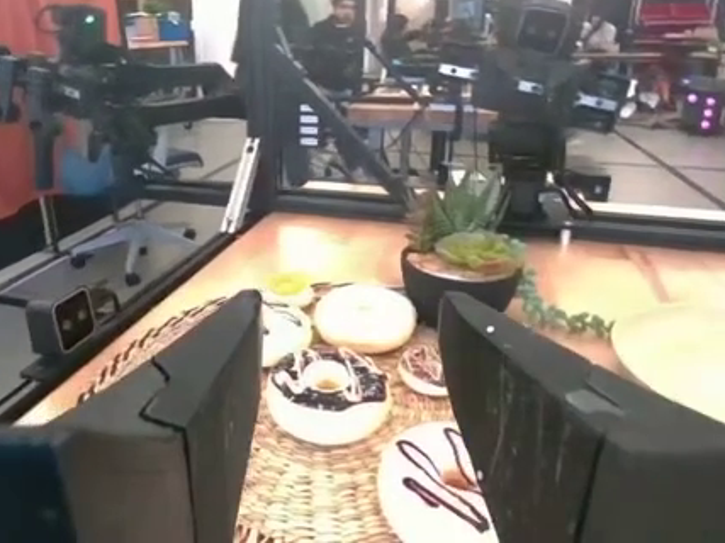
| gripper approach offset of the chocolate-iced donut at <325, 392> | 19.3 centimetres. |
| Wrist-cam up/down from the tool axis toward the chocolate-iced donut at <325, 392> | Down. |
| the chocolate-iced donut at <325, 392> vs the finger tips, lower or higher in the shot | Lower. |
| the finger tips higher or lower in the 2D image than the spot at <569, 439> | Higher. |
